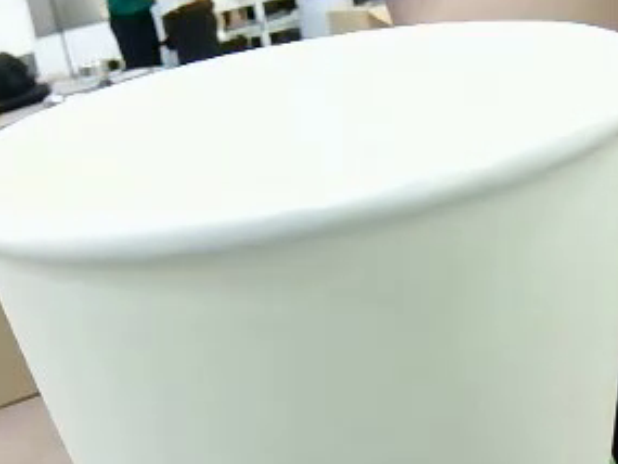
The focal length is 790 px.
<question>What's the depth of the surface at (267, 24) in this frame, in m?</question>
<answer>5.1</answer>
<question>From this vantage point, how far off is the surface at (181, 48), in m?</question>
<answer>4.4</answer>
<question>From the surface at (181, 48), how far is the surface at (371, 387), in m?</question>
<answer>4.5</answer>
